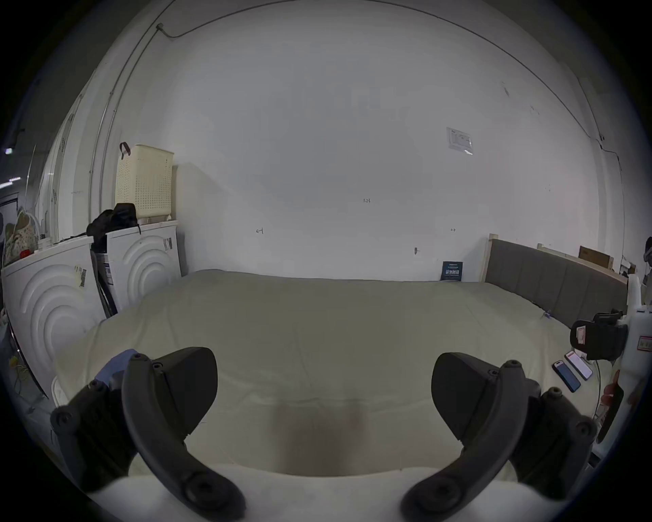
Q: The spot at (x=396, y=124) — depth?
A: 94.1 cm
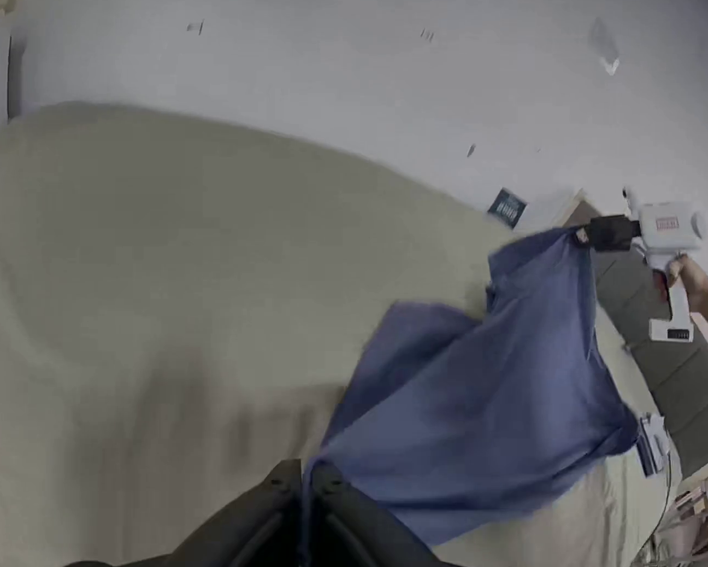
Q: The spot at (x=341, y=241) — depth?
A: 46.0 cm
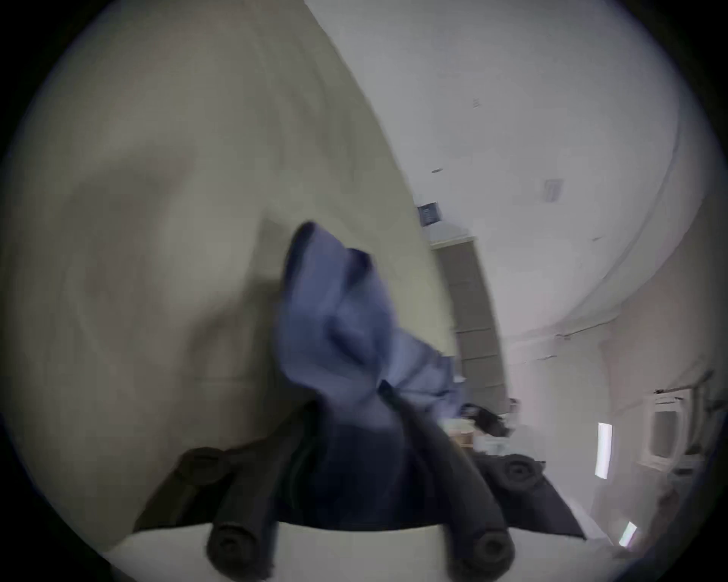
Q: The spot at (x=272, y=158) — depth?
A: 11.8 cm
